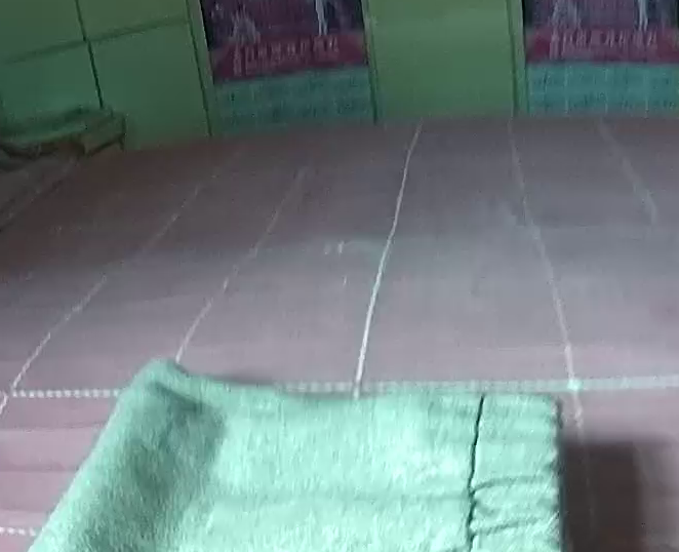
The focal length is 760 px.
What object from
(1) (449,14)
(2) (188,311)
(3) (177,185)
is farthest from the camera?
(1) (449,14)

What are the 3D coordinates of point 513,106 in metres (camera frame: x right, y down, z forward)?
(0.405, -0.413, 1.774)

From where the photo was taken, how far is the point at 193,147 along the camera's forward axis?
1363mm

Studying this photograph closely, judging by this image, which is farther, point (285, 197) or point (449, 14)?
point (449, 14)

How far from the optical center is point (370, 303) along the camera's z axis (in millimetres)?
681

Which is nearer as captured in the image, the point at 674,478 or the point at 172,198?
the point at 674,478

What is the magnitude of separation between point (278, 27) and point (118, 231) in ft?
3.151

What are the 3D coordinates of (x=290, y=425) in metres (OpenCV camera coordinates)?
(-0.028, 0.086, 0.442)

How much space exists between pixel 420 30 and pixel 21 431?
4.657ft

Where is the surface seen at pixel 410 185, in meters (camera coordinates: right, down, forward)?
(0.090, -0.117, 0.979)

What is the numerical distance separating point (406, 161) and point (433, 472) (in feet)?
2.495

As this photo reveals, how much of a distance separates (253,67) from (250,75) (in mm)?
22

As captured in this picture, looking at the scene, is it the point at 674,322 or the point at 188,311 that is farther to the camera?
the point at 188,311

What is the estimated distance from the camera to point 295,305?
2.310 feet

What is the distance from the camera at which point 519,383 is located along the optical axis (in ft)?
1.755

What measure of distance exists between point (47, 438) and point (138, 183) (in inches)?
27.16

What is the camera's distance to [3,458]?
548 mm

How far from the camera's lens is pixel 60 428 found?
57.4 centimetres

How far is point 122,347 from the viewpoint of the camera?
2.218 feet

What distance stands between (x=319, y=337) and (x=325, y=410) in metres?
0.203

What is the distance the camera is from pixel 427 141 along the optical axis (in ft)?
3.842

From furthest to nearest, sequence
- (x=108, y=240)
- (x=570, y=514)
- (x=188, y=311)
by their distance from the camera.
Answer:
(x=108, y=240) > (x=188, y=311) > (x=570, y=514)

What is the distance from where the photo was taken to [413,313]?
2.141ft
